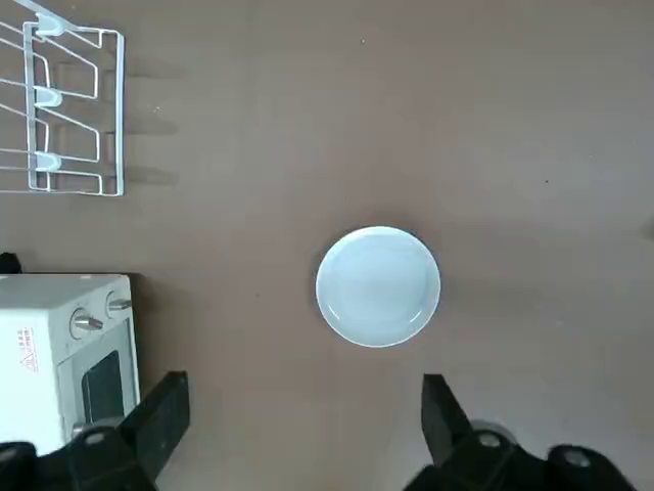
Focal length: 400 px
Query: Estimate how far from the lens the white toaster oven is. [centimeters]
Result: 44.3
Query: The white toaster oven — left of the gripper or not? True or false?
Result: true
